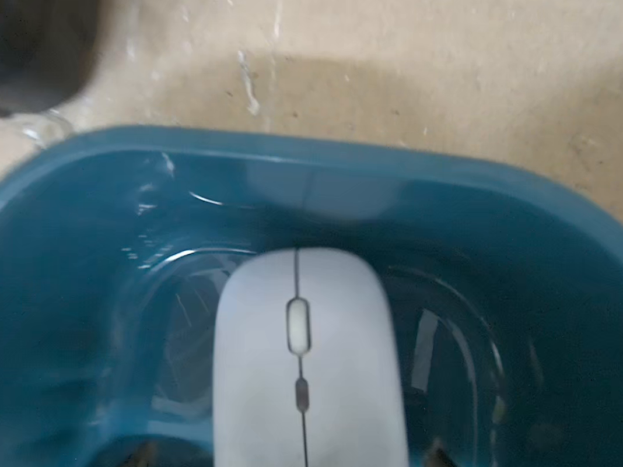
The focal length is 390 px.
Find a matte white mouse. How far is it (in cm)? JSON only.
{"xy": [308, 403], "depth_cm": 10.4}
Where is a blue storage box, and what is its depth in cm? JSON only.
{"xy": [83, 393], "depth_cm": 13.7}
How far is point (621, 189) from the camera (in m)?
0.133
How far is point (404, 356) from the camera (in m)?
0.131
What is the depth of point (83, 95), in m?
0.166
